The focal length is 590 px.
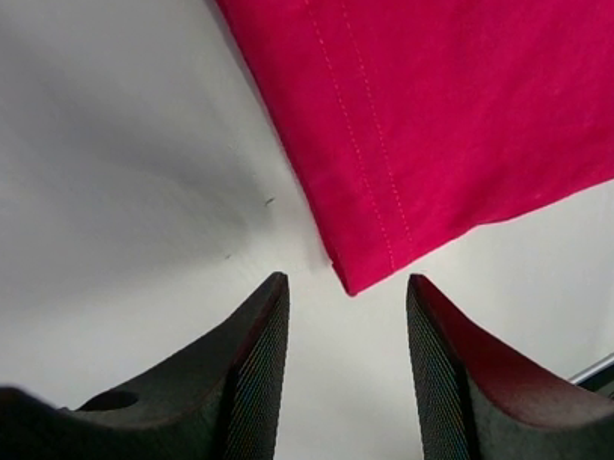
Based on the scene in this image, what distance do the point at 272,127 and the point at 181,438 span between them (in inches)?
3.46

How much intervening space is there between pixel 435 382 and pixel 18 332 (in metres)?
0.108

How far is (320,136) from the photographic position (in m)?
0.138

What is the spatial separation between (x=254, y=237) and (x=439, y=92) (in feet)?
0.199

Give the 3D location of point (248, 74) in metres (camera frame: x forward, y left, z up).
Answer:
(0.124, 0.012, 0.032)

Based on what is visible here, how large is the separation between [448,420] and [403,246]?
0.103 m

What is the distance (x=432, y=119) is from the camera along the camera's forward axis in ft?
0.478

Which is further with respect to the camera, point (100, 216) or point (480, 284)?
point (480, 284)

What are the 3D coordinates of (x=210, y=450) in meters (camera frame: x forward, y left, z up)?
(0.067, 0.011, -0.024)

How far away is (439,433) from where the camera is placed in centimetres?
9.1

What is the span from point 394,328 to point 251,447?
0.467 feet

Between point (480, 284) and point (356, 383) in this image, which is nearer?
point (480, 284)

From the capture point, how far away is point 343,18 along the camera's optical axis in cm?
11.7

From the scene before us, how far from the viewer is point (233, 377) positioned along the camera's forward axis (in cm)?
8.5

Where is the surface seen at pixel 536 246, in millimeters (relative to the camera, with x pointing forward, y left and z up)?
(225, -90, -7)

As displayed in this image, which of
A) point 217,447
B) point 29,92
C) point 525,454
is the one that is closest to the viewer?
point 525,454

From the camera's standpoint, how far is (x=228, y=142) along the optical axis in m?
0.132

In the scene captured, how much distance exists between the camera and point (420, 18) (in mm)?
123

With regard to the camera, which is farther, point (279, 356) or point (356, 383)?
point (356, 383)

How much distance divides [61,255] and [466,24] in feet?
0.344

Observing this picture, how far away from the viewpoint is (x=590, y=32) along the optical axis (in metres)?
0.145

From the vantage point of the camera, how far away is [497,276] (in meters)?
0.231

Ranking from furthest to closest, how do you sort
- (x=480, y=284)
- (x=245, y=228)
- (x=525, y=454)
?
1. (x=480, y=284)
2. (x=245, y=228)
3. (x=525, y=454)
